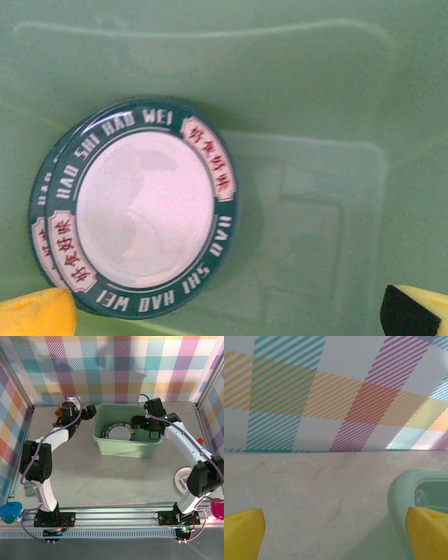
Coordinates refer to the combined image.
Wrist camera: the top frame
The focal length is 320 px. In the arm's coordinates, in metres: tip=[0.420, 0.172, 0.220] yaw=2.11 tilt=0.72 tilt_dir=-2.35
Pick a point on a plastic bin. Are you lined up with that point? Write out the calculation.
Plastic bin: pixel (332, 86)
Spot straight below the gripper: (275, 274)
Gap right in the image ~ 0.049 m
Gap up in the image ~ 0.121 m
Image right, in the arm's axes = (cos(yaw), sin(yaw)) = (cos(2.11), sin(2.11)) = (-0.513, 0.858)
Image up, in the arm's axes = (-sin(yaw), cos(yaw)) = (-0.858, -0.513)
Move = gap right * image right + gap up * image up = 0.049 * (-0.513, 0.858) + 0.121 * (-0.858, -0.513) = (-0.129, -0.020) m
Target = tip + move = (0.420, 0.172) + (-0.129, -0.020) = (0.291, 0.152) m
Length of the move = sqrt((-0.129)**2 + (-0.020)**2) = 0.131 m
Lined up (within 0.02 m)? 0.131 >= 0.02, so no
